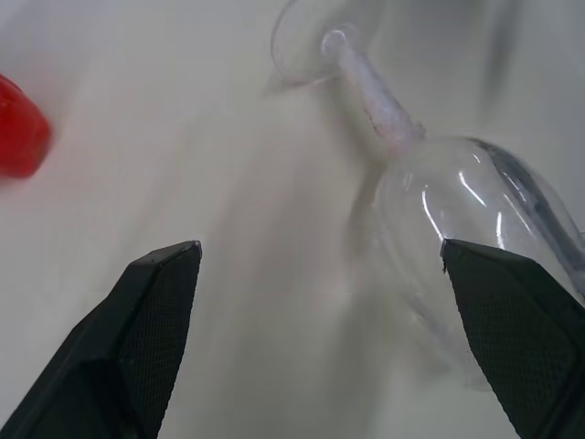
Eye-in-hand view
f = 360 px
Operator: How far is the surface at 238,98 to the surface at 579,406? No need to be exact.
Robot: Roughly 0.19 meters
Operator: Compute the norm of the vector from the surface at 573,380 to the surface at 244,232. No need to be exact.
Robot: Roughly 0.14 meters
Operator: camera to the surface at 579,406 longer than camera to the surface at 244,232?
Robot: No
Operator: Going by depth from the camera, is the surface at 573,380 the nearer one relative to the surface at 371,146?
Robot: Yes
